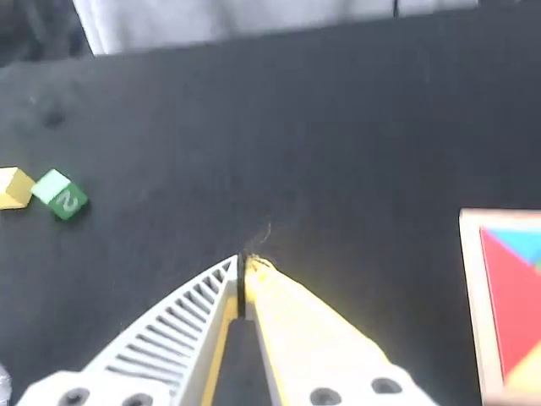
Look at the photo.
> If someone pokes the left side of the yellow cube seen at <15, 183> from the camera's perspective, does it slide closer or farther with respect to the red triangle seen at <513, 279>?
closer
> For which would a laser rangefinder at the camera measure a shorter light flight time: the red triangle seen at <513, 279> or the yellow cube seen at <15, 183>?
the red triangle
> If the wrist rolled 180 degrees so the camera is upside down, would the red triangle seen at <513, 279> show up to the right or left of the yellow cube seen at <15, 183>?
left
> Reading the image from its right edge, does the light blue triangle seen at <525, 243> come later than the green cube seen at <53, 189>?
no
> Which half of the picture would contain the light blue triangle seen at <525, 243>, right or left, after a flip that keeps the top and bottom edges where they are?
left
